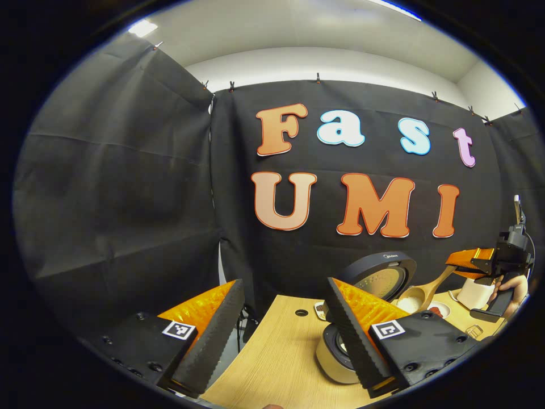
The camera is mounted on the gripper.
What's the distance to pixel (412, 106) from the camera position in millimeters? -> 636
What's the distance to pixel (295, 287) from the camera position in millimeters? -> 871
What's the distance to pixel (323, 130) from the camera position in millimeters? -> 793
What's the distance to pixel (348, 125) from the camera position in millimeters? -> 757
What's the distance to pixel (380, 320) from the camera position in millimeters? -> 71
What's the distance to pixel (342, 302) from the camera position in millimeters? -> 103
Roughly how far is pixel (412, 106) from pixel (348, 125) in the actual scene in millimeters? -> 462
If I drew a straight line from pixel (323, 130) to pixel (380, 320), how long would it be in millimeters? -> 891
